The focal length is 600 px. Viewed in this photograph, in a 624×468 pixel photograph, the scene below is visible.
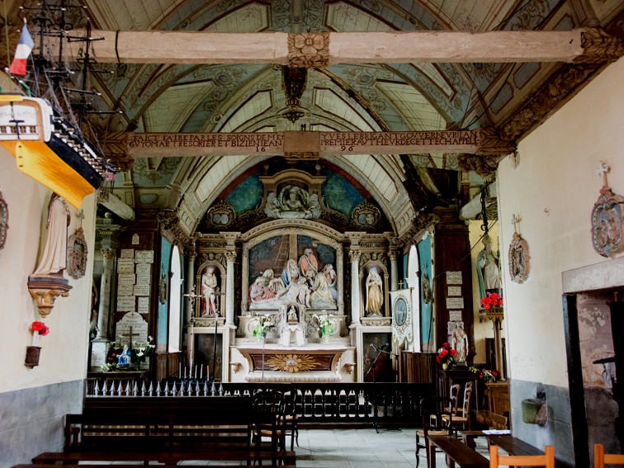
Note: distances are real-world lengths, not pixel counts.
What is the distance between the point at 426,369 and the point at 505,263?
211 inches

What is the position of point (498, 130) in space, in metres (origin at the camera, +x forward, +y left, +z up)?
(7.77, -2.42, 1.34)

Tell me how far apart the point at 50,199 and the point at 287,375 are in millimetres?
9370

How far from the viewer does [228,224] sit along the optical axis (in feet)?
55.0

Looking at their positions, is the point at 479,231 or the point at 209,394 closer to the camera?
the point at 209,394

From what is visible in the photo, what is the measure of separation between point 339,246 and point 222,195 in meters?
3.63

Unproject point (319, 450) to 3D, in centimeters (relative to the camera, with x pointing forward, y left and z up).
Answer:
(870, -11, -316)

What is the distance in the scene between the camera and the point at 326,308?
53.7ft

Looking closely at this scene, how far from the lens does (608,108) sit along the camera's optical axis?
5523 millimetres

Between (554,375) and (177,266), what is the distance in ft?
35.1

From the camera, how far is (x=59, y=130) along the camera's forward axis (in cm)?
433

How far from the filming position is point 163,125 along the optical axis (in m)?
11.2

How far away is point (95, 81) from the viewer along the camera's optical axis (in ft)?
24.7

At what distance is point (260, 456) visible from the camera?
5958mm

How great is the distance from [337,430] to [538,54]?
24.1ft

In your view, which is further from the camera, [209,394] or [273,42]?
[209,394]

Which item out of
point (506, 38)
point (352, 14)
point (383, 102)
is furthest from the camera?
point (383, 102)

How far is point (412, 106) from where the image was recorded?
35.8 feet

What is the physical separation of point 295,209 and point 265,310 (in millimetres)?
2957

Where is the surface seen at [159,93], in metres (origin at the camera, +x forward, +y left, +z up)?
(9.51, 2.44, 2.25)

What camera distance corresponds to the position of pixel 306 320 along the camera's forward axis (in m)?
16.2

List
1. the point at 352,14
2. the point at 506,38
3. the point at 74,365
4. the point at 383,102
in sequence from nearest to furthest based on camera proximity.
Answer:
the point at 506,38 < the point at 74,365 < the point at 352,14 < the point at 383,102

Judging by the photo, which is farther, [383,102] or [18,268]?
[383,102]
